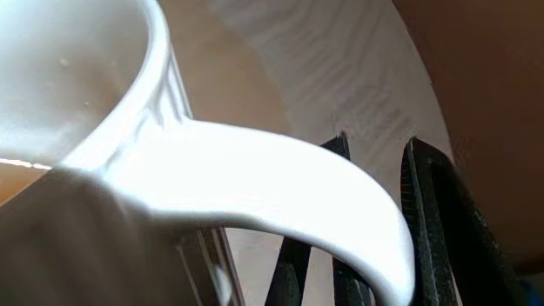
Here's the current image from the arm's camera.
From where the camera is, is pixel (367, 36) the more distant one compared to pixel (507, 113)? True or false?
False.
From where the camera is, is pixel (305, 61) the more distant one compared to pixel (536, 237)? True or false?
False.
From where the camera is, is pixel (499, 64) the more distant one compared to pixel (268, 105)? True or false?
True.
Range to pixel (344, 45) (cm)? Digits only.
40.4
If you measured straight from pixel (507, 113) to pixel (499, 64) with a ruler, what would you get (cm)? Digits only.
5.6
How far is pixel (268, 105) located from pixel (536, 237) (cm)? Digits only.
42.5
